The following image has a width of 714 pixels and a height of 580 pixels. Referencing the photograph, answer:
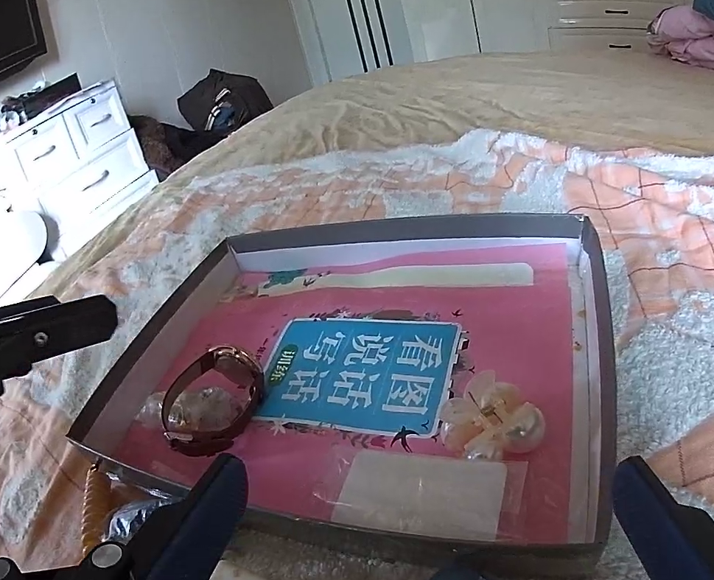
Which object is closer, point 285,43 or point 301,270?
point 301,270

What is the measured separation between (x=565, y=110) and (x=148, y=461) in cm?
73.7

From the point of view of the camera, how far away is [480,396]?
7.59 inches

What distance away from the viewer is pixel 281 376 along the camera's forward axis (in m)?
0.282

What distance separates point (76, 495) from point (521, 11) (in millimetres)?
2701

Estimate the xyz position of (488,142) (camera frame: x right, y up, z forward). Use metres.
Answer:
(0.145, 0.171, 0.482)

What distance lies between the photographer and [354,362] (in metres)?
0.269

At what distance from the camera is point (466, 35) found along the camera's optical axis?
226.4 cm

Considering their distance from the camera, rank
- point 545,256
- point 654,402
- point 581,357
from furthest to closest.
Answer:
point 545,256 > point 581,357 > point 654,402

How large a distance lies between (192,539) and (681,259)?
12.84 inches

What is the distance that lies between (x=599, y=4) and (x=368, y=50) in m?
1.745

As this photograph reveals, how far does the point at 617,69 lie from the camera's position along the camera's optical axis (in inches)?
37.02

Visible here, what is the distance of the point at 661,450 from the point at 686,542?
5.29 inches

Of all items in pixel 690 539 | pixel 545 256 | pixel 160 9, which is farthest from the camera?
pixel 160 9

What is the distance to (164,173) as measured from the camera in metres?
1.642

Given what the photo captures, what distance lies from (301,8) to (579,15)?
2061 millimetres

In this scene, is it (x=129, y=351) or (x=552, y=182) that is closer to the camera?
(x=129, y=351)

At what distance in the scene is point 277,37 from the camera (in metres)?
2.897

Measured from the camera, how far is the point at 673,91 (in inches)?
27.52

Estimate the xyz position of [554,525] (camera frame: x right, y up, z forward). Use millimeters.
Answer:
(80, -97, 156)

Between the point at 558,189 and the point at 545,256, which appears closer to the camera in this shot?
the point at 545,256

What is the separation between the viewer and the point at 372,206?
461 millimetres

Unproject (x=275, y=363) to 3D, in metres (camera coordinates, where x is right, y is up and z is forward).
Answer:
(-0.054, -0.047, 0.292)
